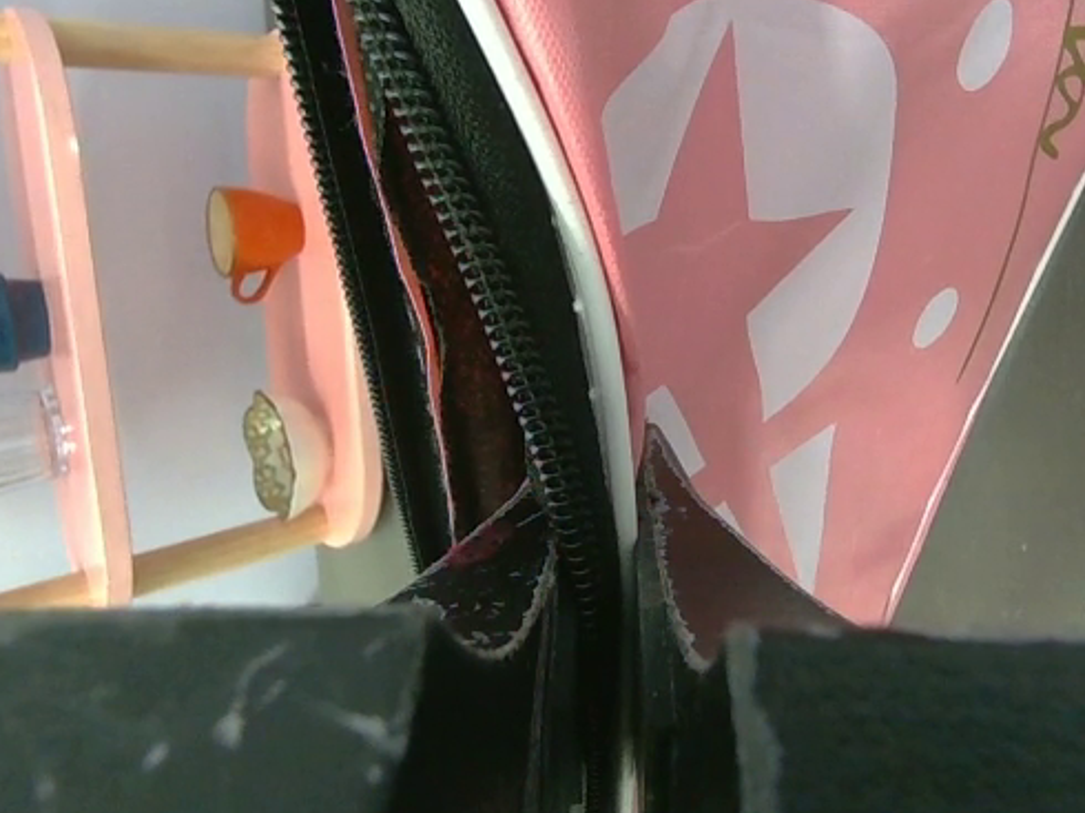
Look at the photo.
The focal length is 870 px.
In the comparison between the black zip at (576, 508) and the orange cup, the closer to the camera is the black zip.
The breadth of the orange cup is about 65 mm.
